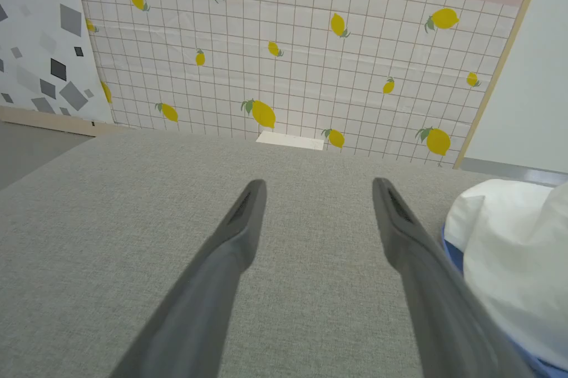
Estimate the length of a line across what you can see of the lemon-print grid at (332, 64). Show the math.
Physical size ≈ 114.2 cm
Edge pixels: (94, 34), (465, 81)
Size in pixels = √((465 − 94)² + (81 − 34)²) = 374 px
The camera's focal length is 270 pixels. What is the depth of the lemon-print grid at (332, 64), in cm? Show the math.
Depth = focal length × physical size ÷ size in pixels = 270 × 114.2 ÷ 374 = 82.4 cm
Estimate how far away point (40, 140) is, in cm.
99.2
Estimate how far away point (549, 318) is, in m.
0.154
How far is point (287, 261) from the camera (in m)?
0.224
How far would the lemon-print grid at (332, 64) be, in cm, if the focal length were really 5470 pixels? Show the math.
Depth = focal length × physical size ÷ size in pixels = 5470 × 114.2 ÷ 374 = 1670.3 cm
